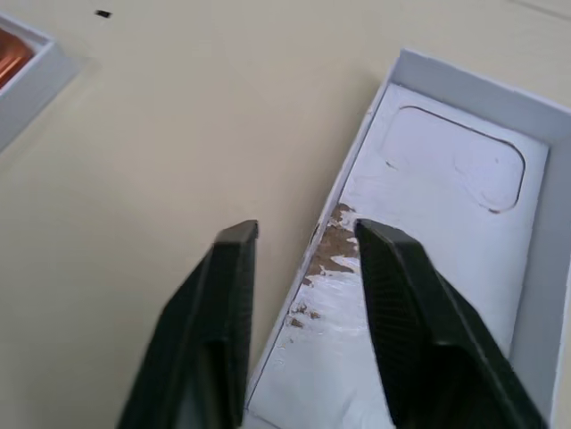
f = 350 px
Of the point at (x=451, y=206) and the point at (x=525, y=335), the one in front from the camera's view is the point at (x=525, y=335).
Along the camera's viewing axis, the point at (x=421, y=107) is 212 millimetres out.
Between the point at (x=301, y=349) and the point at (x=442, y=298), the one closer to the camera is the point at (x=442, y=298).
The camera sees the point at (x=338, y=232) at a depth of 179 millimetres.
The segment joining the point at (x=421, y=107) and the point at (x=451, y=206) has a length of 65 millimetres.
